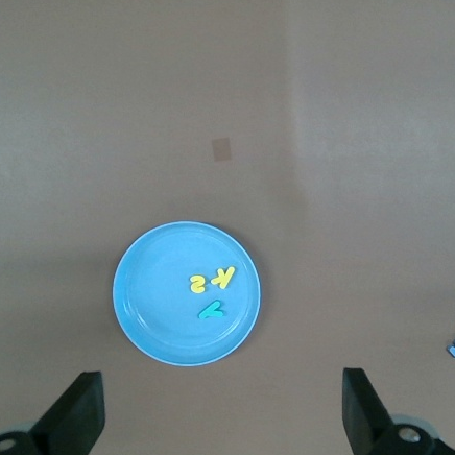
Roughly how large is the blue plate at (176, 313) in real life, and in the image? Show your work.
True size ≈ 19.7 cm
Edge pixels: (135, 242), (238, 345)
Size in pixels = sqrt((238 - 135)^2 + (345 - 242)^2) = 146 px
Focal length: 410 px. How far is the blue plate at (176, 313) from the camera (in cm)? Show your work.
Distance = focal length * true size / size in pixels = 410 * 19.7 / 146 = 55.3 cm
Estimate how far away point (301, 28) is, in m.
0.536
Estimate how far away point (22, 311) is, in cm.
56.4
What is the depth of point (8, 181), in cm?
54.8
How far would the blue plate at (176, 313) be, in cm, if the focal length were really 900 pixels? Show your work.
Distance = focal length * true size / size in pixels = 900 * 19.7 / 146 = 121.4 cm
